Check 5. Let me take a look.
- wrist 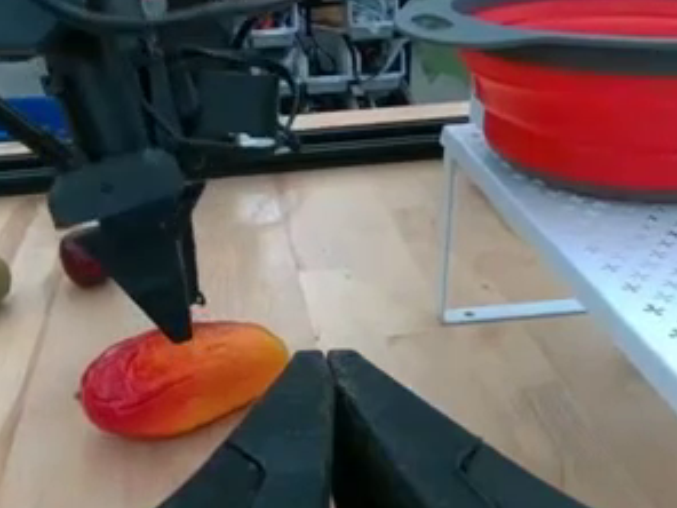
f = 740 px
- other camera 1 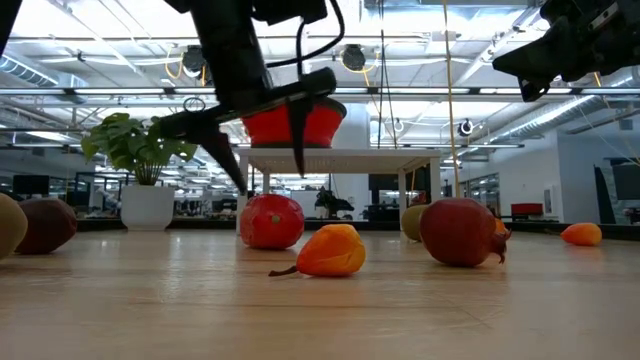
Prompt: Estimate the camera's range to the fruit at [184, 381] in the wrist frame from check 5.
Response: 397 millimeters.

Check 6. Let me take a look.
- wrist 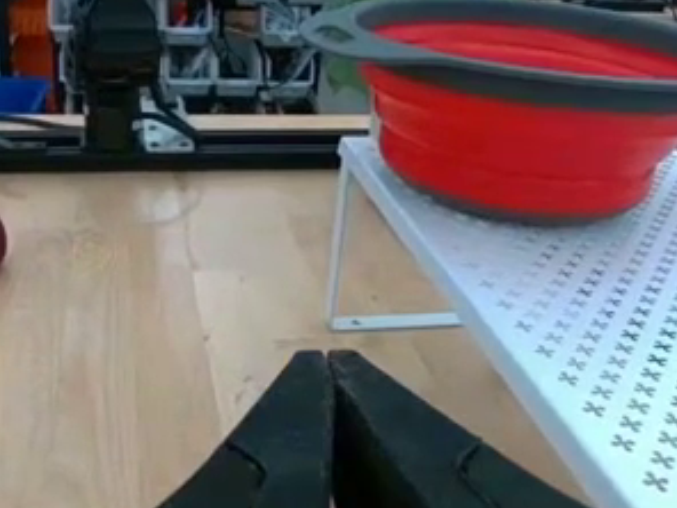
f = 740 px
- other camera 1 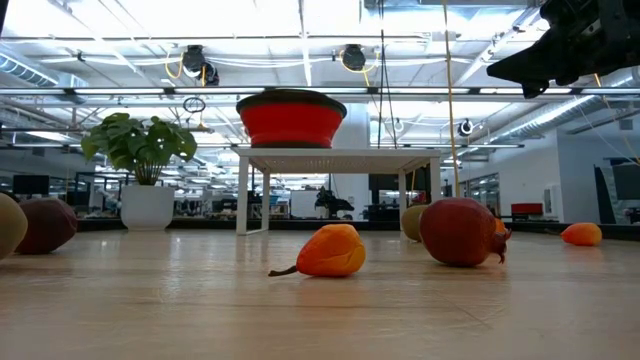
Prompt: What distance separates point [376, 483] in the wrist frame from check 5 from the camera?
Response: 76 millimeters.

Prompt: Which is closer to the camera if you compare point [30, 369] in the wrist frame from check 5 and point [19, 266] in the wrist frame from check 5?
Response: Point [30, 369] in the wrist frame from check 5.

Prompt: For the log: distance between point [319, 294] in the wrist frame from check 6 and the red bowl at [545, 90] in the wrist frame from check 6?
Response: 291 millimeters.

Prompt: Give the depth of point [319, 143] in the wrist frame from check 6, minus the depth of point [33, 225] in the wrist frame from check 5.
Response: 157 millimeters.

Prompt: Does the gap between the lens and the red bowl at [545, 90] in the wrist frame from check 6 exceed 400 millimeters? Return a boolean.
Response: False

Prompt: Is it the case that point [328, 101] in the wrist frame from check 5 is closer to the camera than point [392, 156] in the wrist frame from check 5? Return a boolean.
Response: False

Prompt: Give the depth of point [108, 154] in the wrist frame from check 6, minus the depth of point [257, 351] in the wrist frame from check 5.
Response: 307 millimeters.

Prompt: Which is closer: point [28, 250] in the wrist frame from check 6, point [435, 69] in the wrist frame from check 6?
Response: Point [435, 69] in the wrist frame from check 6.

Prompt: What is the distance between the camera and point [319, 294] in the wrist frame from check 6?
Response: 562 millimeters.

